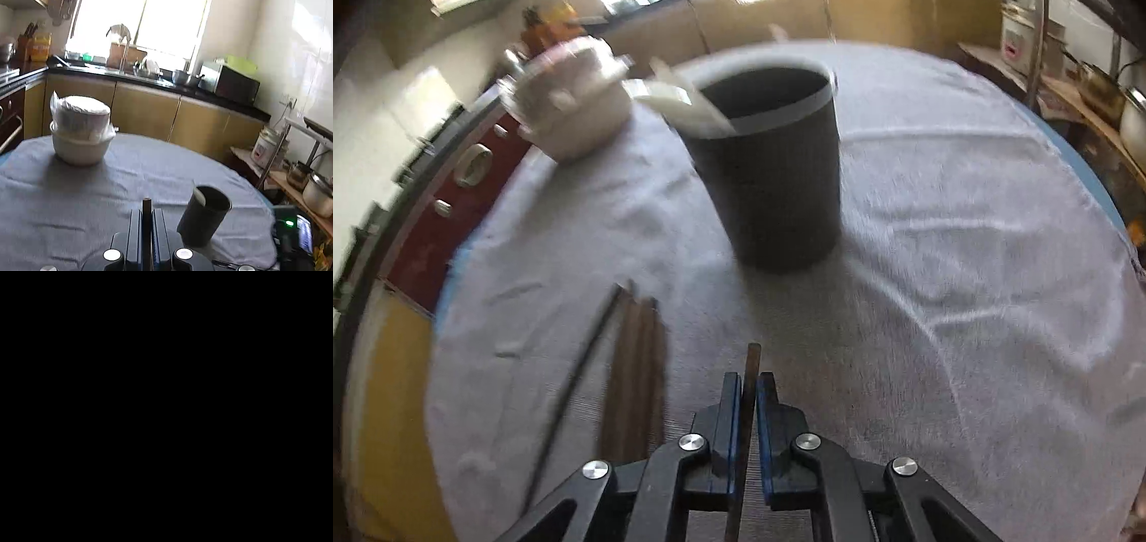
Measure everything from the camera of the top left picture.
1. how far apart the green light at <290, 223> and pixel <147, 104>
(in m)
1.16 m
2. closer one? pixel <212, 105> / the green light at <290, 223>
the green light at <290, 223>
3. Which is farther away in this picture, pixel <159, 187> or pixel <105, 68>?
pixel <105, 68>
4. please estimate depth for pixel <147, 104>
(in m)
1.27 m
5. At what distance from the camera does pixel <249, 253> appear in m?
0.37 m
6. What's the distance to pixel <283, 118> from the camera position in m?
1.46 m
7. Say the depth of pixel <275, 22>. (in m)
1.57 m
